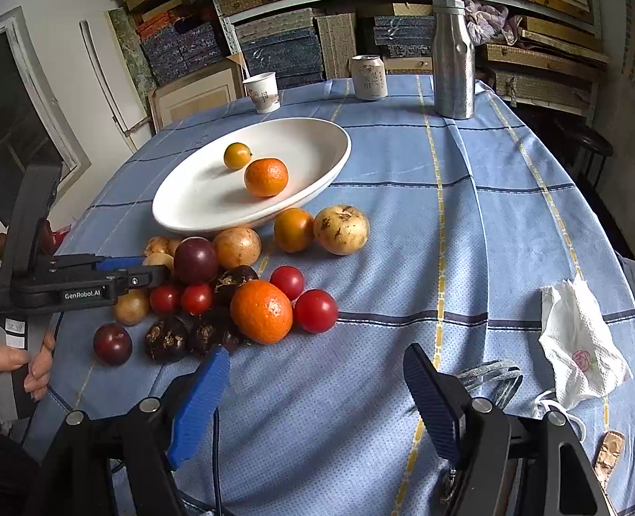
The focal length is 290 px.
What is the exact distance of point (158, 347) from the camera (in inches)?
7.59

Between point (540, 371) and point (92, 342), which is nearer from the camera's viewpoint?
point (540, 371)

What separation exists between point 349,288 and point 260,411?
113mm

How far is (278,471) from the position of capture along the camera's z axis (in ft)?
0.45

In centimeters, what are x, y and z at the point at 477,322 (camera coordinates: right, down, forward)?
(11.0, 4.3, 17.1)

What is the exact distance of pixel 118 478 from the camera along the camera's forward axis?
13.3cm

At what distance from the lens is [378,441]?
137 mm

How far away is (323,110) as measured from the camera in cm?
49.3

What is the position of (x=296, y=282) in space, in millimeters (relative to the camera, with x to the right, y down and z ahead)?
(-16, 18, 213)

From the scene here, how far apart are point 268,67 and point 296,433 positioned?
1.54 metres

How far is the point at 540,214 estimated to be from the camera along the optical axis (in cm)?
22.3

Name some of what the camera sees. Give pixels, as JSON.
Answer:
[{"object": "crumpled tissue", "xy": [580, 342]}]

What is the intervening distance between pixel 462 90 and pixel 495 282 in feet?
1.11

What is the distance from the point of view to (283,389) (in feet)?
0.58

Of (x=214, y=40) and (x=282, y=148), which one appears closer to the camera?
(x=282, y=148)

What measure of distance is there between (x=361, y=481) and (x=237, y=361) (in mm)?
122

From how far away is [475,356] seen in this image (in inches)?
6.12

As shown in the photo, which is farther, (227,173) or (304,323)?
(227,173)
